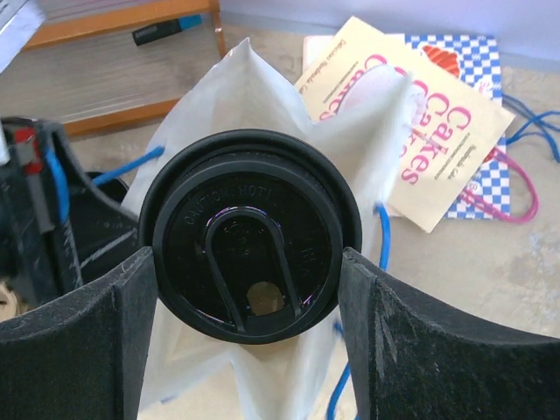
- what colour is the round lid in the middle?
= The round lid is black.
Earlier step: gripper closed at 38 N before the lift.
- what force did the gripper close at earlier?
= 38 N
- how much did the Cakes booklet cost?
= Can't tell from a photo.
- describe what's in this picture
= A wrist or gripper camera view shows a round black lid between two dark gripper fingers over a white bag-like liner, with a booklet titled Cakes, a blue checkered item, cords and a wooden rack behind.
- Depth estimate for the point at (x=18, y=99), please. Report lengths in m. No need to be exact. Number only.
= 0.55
- Please report the distance between the lens and the spot at (x=250, y=229). Report lengths in m. No need to be exact. Number only.
= 0.14
- At what distance from the camera does the spot at (x=260, y=97) appear? Report lengths in m. No need to be exact. Number only.
= 0.22
